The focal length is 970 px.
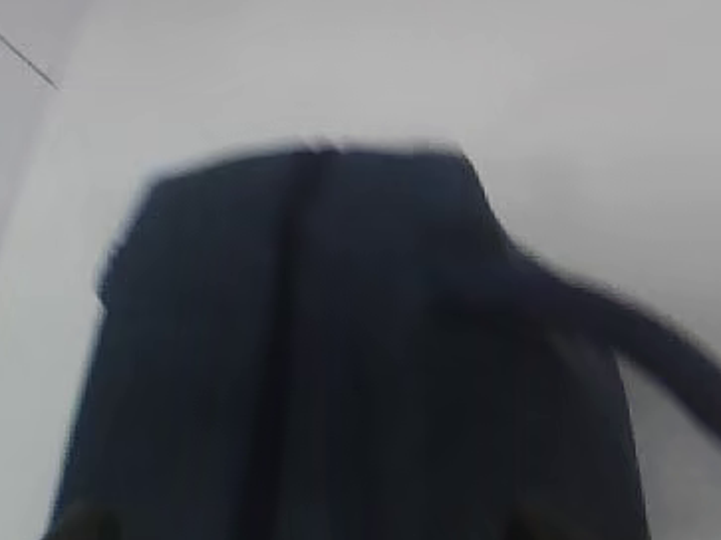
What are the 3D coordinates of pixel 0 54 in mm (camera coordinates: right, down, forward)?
(-201, -121, 542)

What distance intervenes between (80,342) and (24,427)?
5.4cm

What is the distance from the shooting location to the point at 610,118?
46.9 cm

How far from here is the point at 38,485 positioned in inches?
18.96

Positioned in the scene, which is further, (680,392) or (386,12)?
(386,12)

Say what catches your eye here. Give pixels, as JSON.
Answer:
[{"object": "bag", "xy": [348, 463]}]

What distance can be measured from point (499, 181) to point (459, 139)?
0.120 ft

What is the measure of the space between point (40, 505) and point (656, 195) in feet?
1.069

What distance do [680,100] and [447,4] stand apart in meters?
0.148

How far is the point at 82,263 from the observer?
55.4 centimetres

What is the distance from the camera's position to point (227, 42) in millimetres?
607

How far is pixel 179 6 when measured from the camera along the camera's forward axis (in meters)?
0.643

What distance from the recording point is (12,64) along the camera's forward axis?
0.550 metres

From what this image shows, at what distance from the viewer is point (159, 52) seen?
0.626 meters

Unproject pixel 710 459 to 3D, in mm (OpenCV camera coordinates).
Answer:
(129, 70, 372)

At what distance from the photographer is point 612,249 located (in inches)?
16.92

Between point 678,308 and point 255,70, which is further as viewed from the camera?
point 255,70
